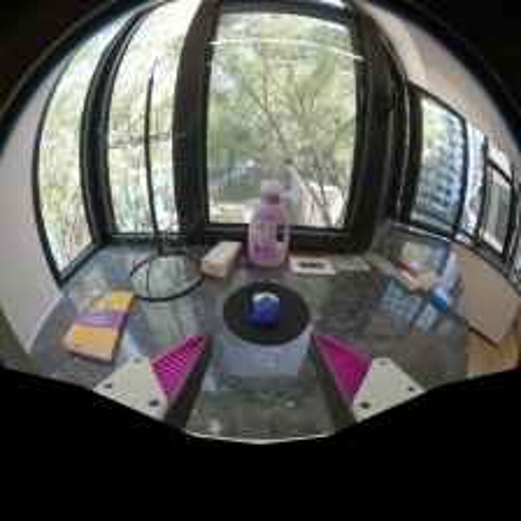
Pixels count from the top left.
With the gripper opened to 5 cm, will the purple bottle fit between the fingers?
No
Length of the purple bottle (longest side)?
About 26.5 cm
